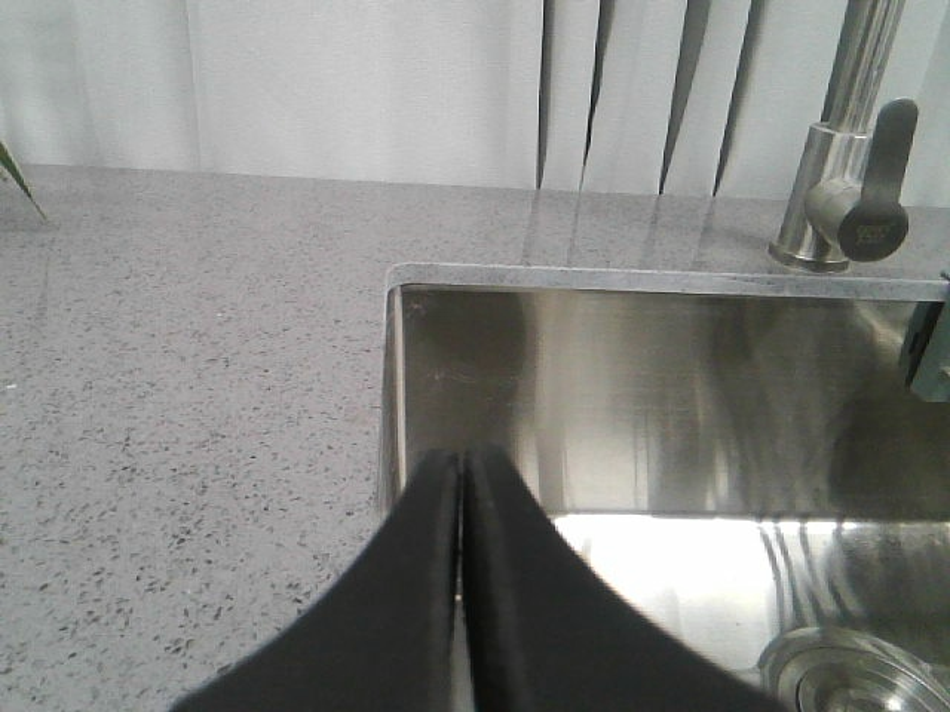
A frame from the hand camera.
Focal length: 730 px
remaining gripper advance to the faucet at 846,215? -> Close to 0.326 meters.
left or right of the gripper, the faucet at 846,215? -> Right, I think.
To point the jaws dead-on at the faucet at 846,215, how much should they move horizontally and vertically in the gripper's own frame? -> Move 0.236 meters right and 0.030 meters down.
